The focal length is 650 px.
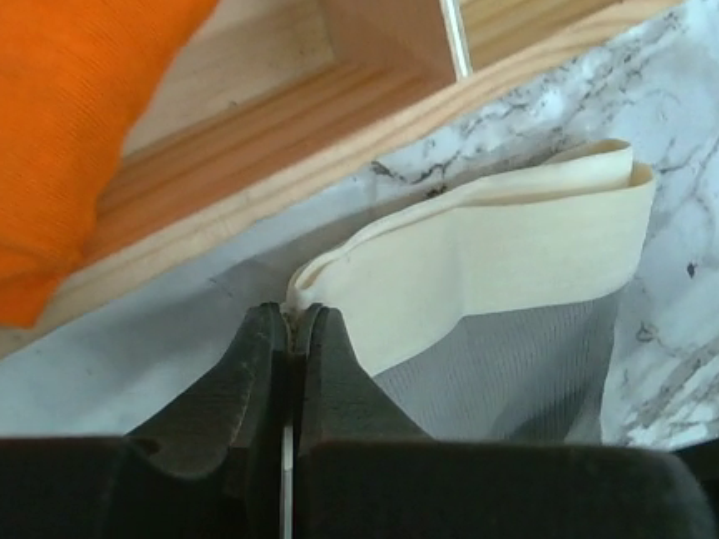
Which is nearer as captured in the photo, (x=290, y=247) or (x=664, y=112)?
(x=290, y=247)

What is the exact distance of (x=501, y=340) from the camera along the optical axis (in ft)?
0.674

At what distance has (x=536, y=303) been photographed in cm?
20.4

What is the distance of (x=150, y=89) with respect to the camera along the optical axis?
95mm

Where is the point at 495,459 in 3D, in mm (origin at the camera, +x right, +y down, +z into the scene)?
(7, 10, 34)

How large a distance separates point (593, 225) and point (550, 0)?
75 millimetres

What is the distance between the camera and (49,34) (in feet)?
0.246

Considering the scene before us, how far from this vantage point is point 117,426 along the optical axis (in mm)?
159

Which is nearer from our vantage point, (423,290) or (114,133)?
(114,133)

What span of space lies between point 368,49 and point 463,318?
9.1 cm

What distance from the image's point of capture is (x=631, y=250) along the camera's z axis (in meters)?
0.207

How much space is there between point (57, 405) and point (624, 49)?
0.193 m

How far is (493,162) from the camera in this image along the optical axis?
19.3 cm

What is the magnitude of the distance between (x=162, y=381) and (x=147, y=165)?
0.061 meters

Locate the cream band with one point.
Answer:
(490, 258)

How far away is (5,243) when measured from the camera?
0.263 ft

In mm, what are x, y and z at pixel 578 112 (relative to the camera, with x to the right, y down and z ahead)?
(68, -49, 205)

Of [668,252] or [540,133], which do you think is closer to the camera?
[540,133]
